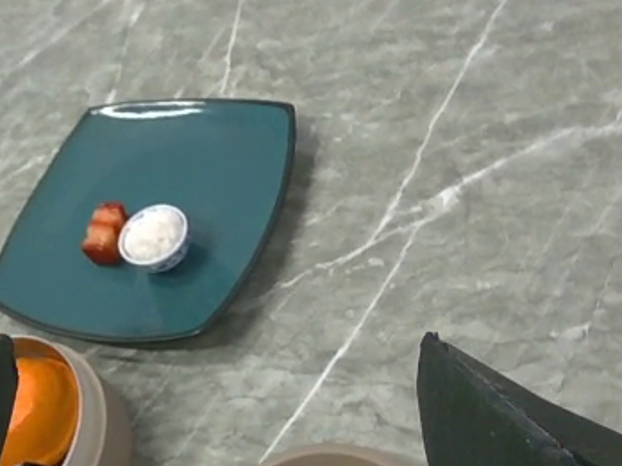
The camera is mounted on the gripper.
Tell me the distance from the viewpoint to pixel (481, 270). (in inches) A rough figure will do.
15
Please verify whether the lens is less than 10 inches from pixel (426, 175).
no
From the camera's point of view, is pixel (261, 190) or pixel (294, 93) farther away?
pixel (294, 93)
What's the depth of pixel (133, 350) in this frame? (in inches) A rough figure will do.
16
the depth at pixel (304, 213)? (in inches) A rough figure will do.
17
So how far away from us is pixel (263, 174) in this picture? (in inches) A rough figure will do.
17
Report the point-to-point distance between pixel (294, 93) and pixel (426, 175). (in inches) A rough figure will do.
5
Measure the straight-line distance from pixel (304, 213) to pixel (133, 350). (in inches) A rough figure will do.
5
